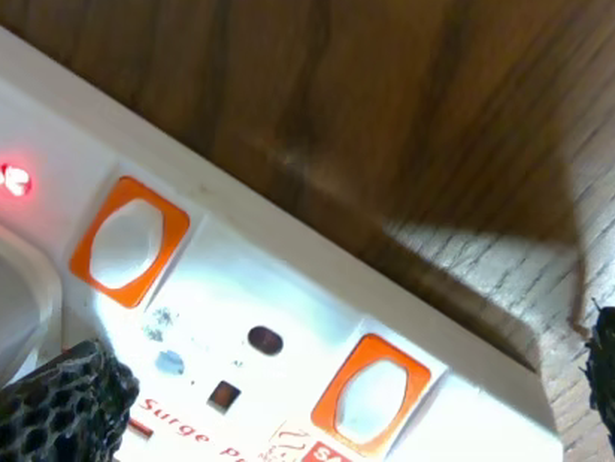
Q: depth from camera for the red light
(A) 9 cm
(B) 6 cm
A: (A)
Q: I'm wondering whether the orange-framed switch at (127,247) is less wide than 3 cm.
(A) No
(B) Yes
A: (B)
